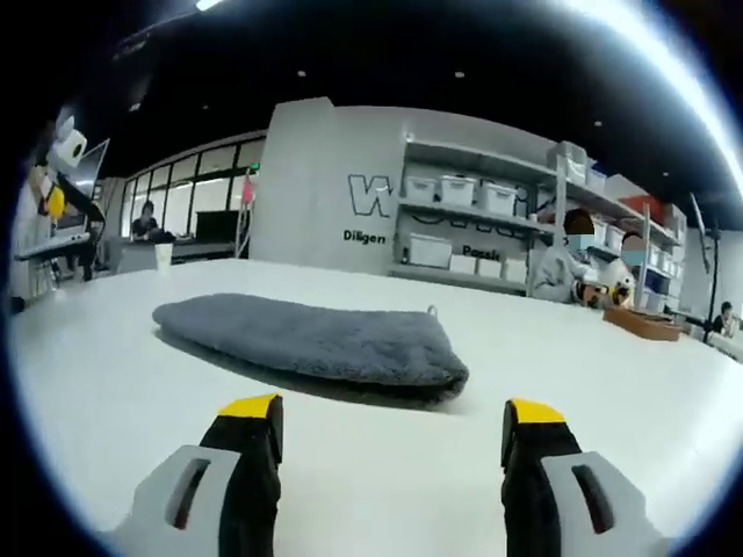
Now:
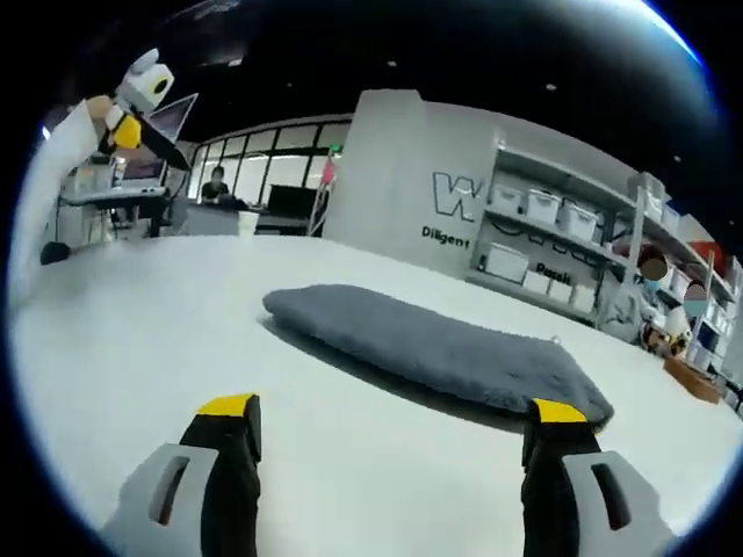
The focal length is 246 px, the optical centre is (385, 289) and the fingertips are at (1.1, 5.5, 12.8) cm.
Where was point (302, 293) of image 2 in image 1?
[184, 305]
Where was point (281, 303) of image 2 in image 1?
[166, 316]
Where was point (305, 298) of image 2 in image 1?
[185, 309]
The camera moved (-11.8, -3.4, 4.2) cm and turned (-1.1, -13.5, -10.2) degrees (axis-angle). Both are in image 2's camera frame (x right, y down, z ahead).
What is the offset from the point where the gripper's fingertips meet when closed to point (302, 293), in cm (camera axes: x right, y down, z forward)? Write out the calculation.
In image 1: (184, 305)
Lens distortion: too large to triangulate
Depth ≈ 27.2 cm
Right of the camera ≈ -9.5 cm
Down from the camera ≈ 0.5 cm
Offset = (right, down, depth) − fingertips = (-9.5, 0.5, 27.2) − (1.1, 5.5, 12.8) = (-10.6, -5.0, 14.4) cm
Is that point where the fingertips would close? no
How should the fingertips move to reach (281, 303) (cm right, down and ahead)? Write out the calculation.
In image 1: (166, 316)
Lens distortion: too large to triangulate
Depth ≈ 23.6 cm
Right of the camera ≈ -10.6 cm
Down from the camera ≈ 1.4 cm
Offset = (right, down, depth) − fingertips = (-10.6, 1.4, 23.6) − (1.1, 5.5, 12.8) = (-11.7, -4.1, 10.8) cm
Is that point where the fingertips would close? no
